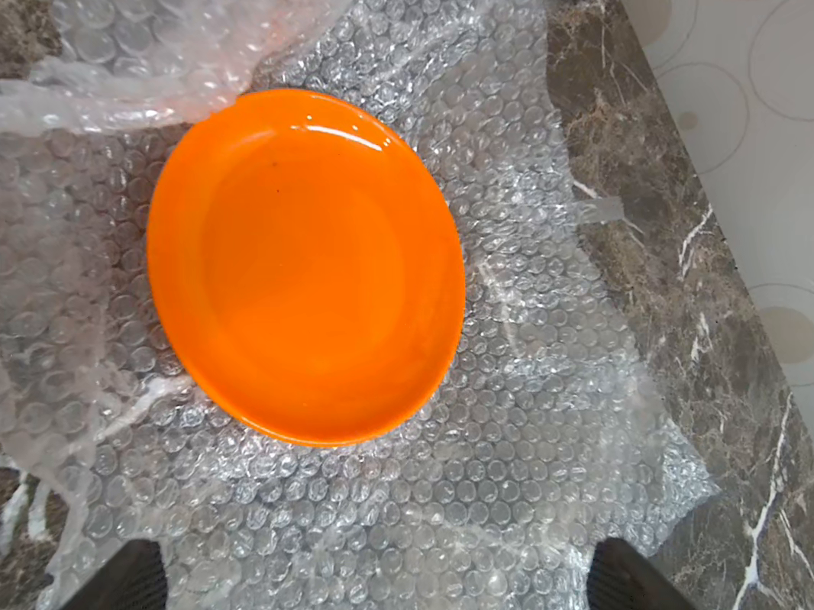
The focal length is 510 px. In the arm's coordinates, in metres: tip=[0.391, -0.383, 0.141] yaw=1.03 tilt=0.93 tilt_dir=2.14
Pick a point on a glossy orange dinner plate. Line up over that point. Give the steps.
Glossy orange dinner plate: at (305, 264)
Spot straight below the gripper: (206, 517)
Error right in the picture ~ 0.034 m
Error up in the picture ~ 0.101 m
Picture right, in the arm's axes = (cos(yaw), sin(yaw)) = (cos(1.03), sin(1.03)) = (0.515, 0.857)
Picture up, in the arm's axes = (-sin(yaw), cos(yaw)) = (-0.857, 0.515)
Move = error right * picture right + error up * picture up = 0.034 * (0.515, 0.857) + 0.101 * (-0.857, 0.515) = (-0.069, 0.081) m
Target = tip + move = (0.391, -0.383) + (-0.069, 0.081) = (0.322, -0.302) m
Length of the move = sqrt((-0.069)**2 + 0.081**2) = 0.106 m
Lined up to begin with (within 0.02 m)? 0.106 >= 0.02, so no
